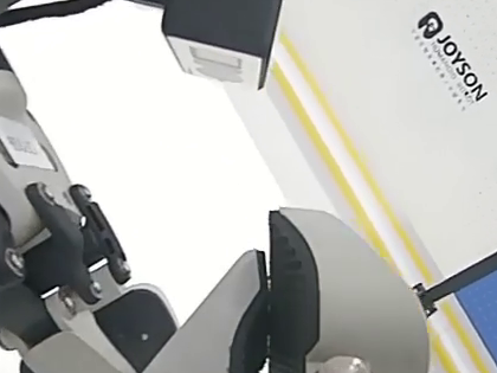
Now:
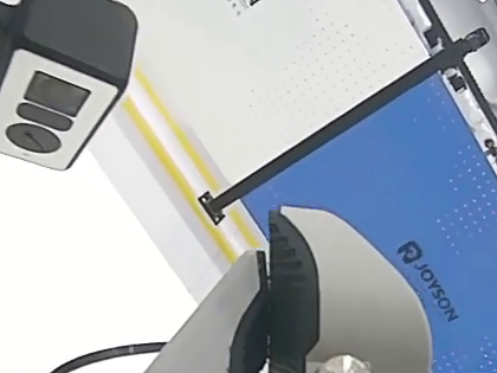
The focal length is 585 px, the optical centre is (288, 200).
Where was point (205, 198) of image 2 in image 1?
[417, 289]
